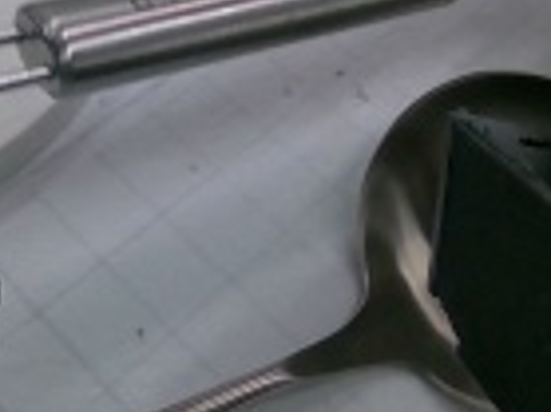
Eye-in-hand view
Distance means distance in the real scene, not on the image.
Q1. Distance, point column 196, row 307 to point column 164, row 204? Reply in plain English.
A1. Around 28 millimetres.

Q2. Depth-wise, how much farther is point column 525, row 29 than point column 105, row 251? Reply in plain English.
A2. Point column 525, row 29 is 68 millimetres farther back.

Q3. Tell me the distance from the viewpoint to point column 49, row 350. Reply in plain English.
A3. 187 millimetres, roughly.

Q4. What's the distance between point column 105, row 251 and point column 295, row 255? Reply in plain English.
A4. About 46 millimetres.

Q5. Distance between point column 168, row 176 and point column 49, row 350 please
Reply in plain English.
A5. Straight line: 54 millimetres.

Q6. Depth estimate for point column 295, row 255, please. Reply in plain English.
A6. About 212 millimetres from the camera.

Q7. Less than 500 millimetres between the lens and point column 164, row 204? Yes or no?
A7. Yes

